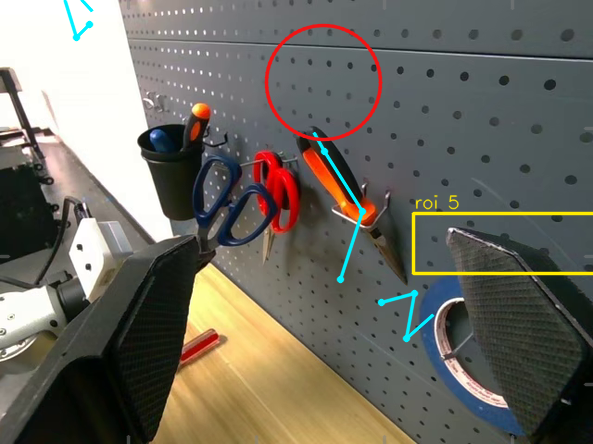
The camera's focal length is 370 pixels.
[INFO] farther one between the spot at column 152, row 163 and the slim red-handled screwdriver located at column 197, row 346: The slim red-handled screwdriver located at column 197, row 346.
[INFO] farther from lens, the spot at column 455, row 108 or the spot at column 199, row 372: The spot at column 199, row 372.
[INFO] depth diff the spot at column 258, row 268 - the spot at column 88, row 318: 50.8 cm.
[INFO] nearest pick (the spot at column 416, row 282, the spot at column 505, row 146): The spot at column 505, row 146.
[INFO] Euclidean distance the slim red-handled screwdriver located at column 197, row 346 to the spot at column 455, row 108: 47.0 cm.
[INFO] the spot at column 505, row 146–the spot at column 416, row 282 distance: 13.9 cm.
